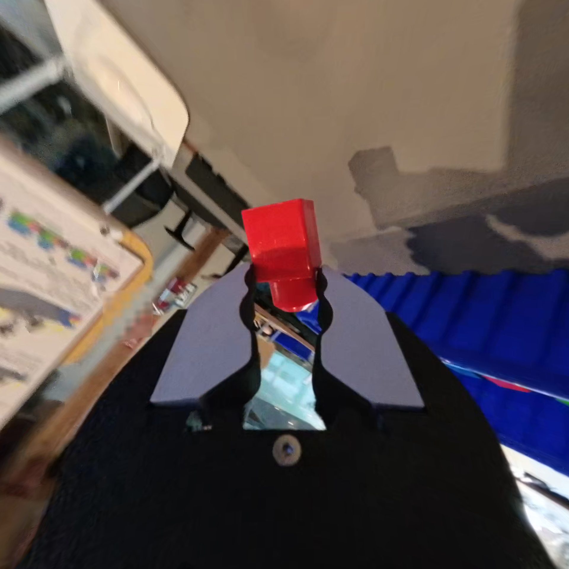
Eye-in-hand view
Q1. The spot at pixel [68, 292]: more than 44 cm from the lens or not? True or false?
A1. false

